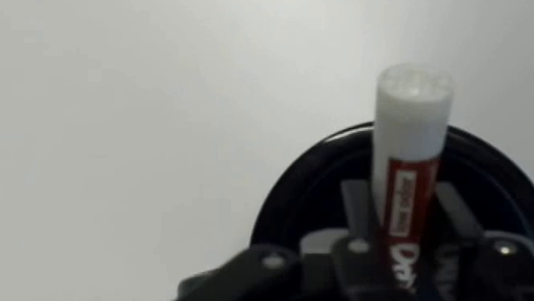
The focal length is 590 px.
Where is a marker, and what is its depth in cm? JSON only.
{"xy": [414, 87], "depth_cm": 14.4}
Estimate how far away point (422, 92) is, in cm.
14.3
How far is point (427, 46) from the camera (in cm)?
29.1
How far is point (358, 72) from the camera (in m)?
0.290
